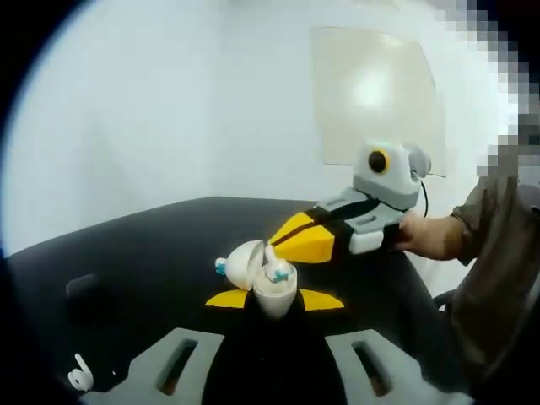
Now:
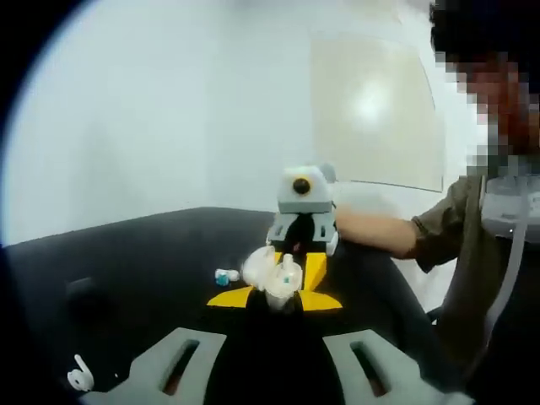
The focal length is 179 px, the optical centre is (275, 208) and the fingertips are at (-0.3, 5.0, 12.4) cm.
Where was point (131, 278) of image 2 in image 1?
[130, 274]
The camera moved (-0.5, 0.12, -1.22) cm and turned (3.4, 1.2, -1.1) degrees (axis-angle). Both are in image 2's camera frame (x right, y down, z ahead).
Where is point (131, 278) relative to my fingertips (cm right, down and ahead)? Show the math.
Same point in image 1: (130, 274)
Lens distortion: too large to triangulate
Estimated depth ≈ 15.1 cm
Right of the camera ≈ -17.5 cm
Down from the camera ≈ 8.5 cm
Offset = (right, down, depth) - fingertips = (-17.5, 8.5, 15.1) - (-0.3, 5.0, 12.4) = (-17.2, 3.5, 2.7) cm
Between the fingers? no
